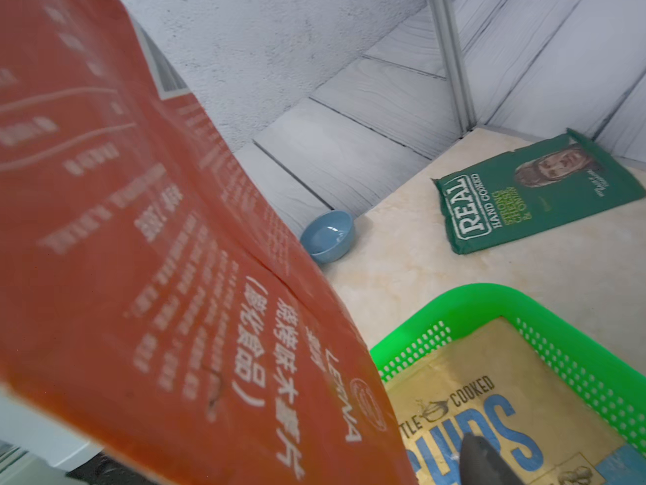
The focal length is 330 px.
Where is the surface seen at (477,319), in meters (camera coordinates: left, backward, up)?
(-0.162, -0.325, -0.075)

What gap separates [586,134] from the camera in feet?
1.63

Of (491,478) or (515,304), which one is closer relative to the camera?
(491,478)

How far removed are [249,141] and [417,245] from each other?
0.35 metres

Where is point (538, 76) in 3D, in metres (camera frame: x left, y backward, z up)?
(-0.369, -0.532, 0.263)

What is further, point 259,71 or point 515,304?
point 259,71

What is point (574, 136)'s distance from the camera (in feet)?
1.64

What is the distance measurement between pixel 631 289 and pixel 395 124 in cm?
49.0

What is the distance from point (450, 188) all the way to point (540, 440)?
16.70 inches

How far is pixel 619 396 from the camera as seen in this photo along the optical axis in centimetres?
21.5

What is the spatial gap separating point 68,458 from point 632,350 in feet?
1.83

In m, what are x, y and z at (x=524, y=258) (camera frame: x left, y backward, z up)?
(-0.274, -0.418, -0.020)

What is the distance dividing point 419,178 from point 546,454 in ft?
1.71

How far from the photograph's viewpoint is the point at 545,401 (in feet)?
0.78

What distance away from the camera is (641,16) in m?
0.37

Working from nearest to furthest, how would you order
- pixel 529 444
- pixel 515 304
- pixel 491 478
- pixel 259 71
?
1. pixel 491 478
2. pixel 529 444
3. pixel 515 304
4. pixel 259 71

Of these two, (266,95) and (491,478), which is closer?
(491,478)

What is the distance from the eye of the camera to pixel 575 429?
0.716ft

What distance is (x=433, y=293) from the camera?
45.9 centimetres

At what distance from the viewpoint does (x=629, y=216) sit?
0.38 metres

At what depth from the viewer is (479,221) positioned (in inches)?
19.21

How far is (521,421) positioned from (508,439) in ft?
0.06

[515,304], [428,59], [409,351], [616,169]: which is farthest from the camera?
[428,59]
